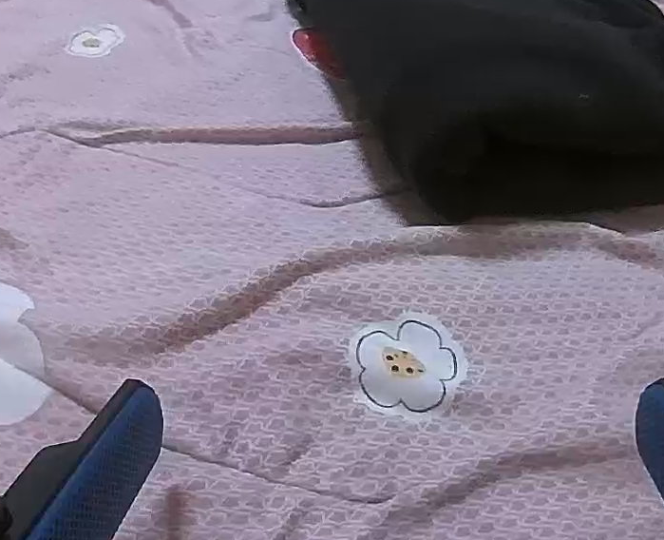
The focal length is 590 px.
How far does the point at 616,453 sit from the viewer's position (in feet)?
0.470

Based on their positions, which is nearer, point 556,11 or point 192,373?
point 192,373

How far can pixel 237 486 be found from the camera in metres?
0.136

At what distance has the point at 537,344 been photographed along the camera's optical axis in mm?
171

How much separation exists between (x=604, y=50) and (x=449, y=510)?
0.598ft

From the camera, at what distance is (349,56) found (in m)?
0.255

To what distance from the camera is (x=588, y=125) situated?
0.194m

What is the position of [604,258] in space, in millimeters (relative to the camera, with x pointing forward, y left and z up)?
(199, -100, 3)

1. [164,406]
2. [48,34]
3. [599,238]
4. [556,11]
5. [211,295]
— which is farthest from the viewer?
[48,34]

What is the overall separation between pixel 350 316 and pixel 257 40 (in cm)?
20.4

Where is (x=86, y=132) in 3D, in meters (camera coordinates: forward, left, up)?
(0.239, 0.110, 0.058)

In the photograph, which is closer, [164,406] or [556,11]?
[164,406]

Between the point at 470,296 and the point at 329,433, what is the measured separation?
0.217 ft

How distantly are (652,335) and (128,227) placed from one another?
18.3cm

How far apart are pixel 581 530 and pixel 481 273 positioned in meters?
0.090

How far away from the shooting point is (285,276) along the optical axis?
0.587 ft

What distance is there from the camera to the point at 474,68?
0.631 ft

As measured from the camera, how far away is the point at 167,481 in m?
0.134

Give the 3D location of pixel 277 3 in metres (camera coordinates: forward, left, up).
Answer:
(0.345, 0.037, 0.168)

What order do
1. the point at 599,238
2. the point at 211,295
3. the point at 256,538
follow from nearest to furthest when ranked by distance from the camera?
the point at 256,538 < the point at 211,295 < the point at 599,238

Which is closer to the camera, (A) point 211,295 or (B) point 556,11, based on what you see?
(A) point 211,295

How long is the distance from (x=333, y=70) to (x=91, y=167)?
0.136 metres

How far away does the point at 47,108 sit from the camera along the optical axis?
9.77 inches
